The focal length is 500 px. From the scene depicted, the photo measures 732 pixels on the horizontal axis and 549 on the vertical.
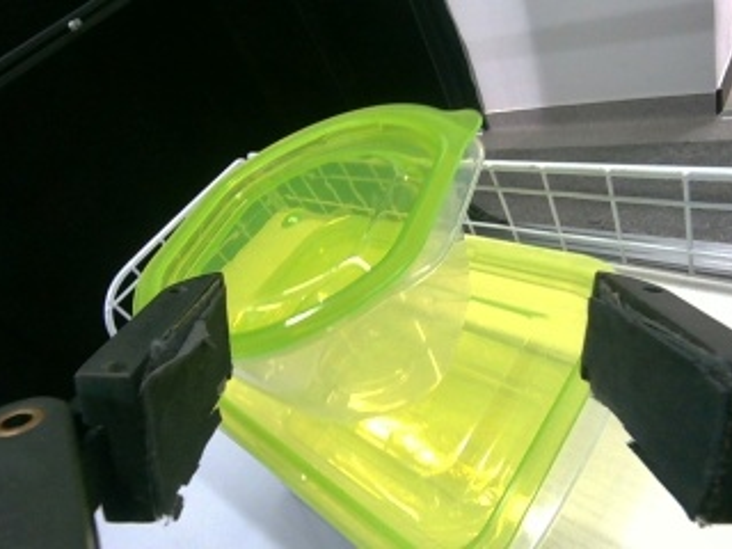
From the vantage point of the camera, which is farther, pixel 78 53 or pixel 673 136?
pixel 673 136

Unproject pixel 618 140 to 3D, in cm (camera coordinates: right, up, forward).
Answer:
(79.3, 42.0, 155.4)

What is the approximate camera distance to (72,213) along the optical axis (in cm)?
107.8

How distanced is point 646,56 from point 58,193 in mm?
1612

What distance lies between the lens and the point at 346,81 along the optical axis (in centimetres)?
141.4

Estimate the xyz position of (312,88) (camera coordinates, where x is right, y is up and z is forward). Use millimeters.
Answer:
(-150, 520, 1384)

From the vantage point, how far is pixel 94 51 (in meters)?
1.032

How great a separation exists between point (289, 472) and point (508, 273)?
0.101m

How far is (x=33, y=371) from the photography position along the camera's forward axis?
43.05 inches

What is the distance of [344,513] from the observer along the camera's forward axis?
13.7 cm

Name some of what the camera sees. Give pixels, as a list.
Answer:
- container (431, 422)
- bowl (323, 229)

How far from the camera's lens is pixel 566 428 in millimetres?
127

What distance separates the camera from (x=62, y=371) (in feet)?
3.744

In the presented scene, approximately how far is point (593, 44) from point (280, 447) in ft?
5.656

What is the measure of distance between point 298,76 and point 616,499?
1.298m

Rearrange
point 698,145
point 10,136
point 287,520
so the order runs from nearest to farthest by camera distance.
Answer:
point 287,520
point 10,136
point 698,145

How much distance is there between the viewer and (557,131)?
5.639 feet

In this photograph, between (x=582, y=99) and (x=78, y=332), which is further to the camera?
(x=582, y=99)
